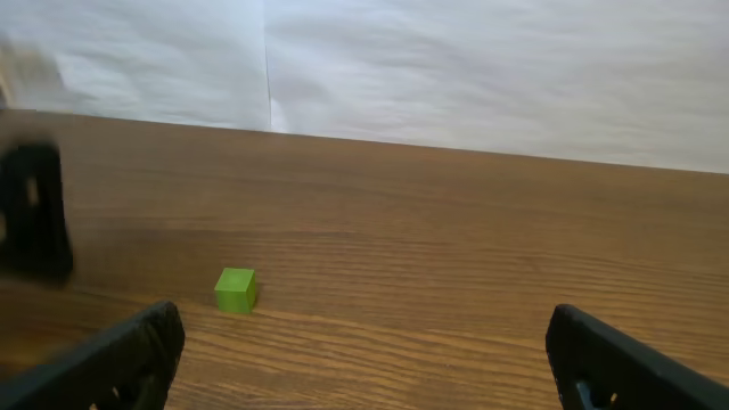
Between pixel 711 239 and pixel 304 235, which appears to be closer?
pixel 304 235

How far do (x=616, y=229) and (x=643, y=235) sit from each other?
2.8 centimetres

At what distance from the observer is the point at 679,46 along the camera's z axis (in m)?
0.516

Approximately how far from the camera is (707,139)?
1.897 feet

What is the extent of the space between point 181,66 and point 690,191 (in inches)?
31.95

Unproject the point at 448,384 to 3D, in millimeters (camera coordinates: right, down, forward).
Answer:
(61, 126, 267)

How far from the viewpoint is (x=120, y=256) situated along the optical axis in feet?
1.212

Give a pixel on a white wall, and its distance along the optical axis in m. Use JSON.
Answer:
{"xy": [478, 68], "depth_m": 0.564}

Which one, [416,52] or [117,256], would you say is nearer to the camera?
[117,256]

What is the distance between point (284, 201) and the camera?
472 millimetres

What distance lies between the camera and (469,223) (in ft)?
1.463

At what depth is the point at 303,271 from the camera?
364mm

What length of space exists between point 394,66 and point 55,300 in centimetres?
50.4

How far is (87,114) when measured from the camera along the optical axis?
0.684m

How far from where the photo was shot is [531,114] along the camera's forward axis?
23.28 inches

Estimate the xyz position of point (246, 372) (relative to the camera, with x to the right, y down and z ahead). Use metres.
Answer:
(-0.083, 0.118, 0.267)

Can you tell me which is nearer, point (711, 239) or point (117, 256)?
point (117, 256)

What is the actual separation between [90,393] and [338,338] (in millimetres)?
242
